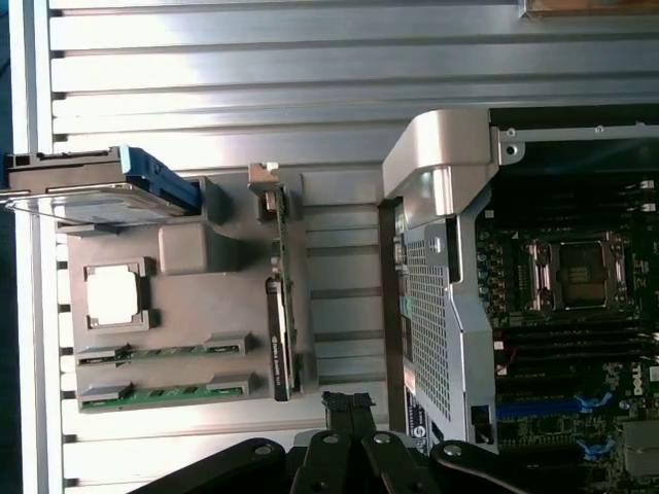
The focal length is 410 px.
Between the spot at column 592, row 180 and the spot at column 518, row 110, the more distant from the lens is the spot at column 592, row 180.
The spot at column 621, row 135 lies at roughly 22 cm from the camera.
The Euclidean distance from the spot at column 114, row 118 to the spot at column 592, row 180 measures 45 cm.
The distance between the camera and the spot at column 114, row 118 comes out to 38 cm.
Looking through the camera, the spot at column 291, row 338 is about 31 cm away.
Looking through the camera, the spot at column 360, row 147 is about 39 cm away.
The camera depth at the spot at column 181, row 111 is 38 cm.
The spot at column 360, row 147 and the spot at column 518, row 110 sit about 19 cm from each other.
